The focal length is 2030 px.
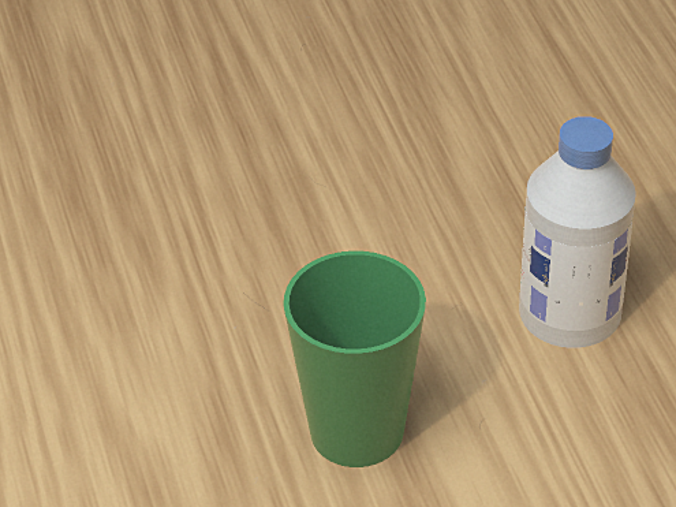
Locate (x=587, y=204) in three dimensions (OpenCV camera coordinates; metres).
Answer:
(0.140, -0.028, 1.134)

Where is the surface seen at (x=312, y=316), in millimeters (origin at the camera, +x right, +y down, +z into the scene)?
(-14, 35, 1126)

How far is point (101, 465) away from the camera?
1150 millimetres

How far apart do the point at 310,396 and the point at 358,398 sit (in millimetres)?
32

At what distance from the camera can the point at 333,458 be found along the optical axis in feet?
3.75

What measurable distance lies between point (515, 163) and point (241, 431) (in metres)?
0.28

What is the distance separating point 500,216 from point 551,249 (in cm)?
13.5

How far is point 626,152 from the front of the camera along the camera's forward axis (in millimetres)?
1330

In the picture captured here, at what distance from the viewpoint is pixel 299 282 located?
110.4 centimetres

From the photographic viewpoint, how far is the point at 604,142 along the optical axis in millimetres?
1123

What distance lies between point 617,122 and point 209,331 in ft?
1.06

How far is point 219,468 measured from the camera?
114.7 centimetres

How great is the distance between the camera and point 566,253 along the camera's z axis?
115.3 centimetres

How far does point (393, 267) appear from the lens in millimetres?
1109

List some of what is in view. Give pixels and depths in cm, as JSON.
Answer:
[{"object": "cup", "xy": [355, 380], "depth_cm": 108.0}, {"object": "bottle", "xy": [576, 239], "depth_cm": 114.4}]

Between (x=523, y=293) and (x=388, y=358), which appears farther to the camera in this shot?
(x=523, y=293)
